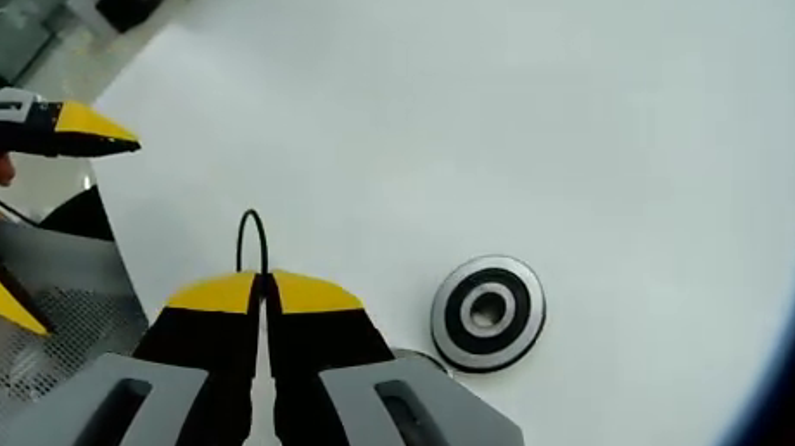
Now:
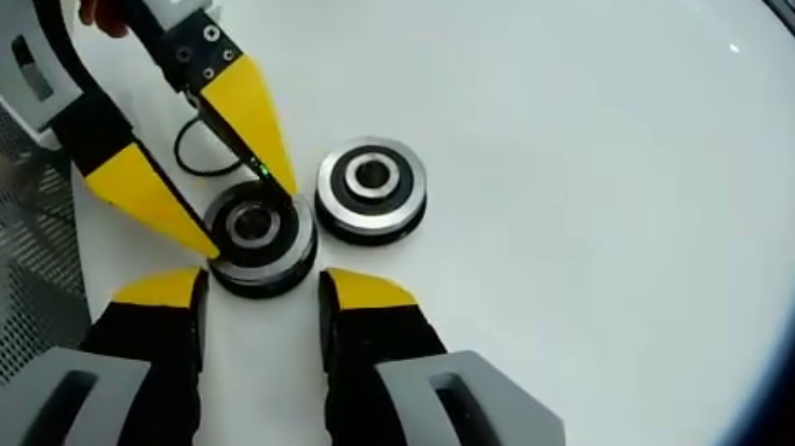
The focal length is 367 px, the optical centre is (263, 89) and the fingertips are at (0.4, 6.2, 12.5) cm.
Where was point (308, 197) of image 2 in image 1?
[429, 353]
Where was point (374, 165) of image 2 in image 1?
[487, 297]
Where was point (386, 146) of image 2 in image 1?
[490, 267]
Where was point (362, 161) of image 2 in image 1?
[474, 298]
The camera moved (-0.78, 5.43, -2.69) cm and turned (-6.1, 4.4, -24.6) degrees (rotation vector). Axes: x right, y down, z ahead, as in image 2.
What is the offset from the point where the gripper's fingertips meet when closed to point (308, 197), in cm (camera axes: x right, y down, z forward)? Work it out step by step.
In image 1: (429, 353)
Lens distortion: too large to triangulate
Estimated depth ≈ 15.0 cm
Right of the camera ≈ 1.9 cm
Down from the camera ≈ 4.6 cm
Offset = (right, down, depth) - fingertips = (1.9, 4.6, 15.0) - (0.4, 6.2, 12.5) = (1.5, -1.6, 2.5) cm
Is that point where the fingertips would close? no
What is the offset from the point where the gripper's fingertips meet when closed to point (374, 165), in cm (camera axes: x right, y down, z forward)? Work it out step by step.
In image 1: (487, 297)
Lens distortion: too large to triangulate
Estimated depth ≈ 13.3 cm
Right of the camera ≈ 4.2 cm
Down from the camera ≈ 2.9 cm
Offset = (right, down, depth) - fingertips = (4.2, 2.9, 13.3) - (0.4, 6.2, 12.5) = (3.8, -3.3, 0.8) cm
Is that point where the fingertips would close? no
